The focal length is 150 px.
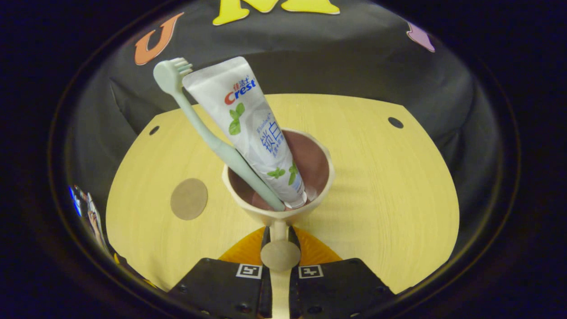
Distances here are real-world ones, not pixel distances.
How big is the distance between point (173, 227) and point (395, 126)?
0.517 meters

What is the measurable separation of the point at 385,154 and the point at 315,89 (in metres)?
0.312

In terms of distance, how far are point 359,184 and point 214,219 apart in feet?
0.714

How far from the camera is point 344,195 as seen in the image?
0.605ft

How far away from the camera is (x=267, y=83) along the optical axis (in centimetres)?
39.5

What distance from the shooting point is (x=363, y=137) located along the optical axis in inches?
9.88

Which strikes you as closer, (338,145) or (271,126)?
(271,126)

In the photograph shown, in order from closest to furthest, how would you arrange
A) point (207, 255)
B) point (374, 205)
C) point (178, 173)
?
point (207, 255), point (374, 205), point (178, 173)

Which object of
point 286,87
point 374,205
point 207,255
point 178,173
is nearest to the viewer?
point 207,255

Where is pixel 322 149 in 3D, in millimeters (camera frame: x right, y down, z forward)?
(29, -8, 104)

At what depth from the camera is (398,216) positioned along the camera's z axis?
0.493 ft

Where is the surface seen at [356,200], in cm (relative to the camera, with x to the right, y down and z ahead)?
(10.4, 6.4, 17.8)

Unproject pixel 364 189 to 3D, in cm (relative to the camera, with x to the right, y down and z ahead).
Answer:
(12.0, 5.0, 18.6)

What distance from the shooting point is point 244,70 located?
0.070 m

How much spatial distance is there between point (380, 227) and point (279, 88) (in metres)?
0.470

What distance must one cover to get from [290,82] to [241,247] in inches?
18.12

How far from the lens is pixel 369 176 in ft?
0.653

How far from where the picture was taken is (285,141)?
0.110 meters

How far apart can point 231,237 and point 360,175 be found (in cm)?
21.1

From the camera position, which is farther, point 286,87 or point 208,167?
point 286,87

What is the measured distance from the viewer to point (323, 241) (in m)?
0.148

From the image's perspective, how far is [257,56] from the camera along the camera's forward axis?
0.996 ft

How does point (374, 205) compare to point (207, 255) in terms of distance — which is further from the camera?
point (374, 205)
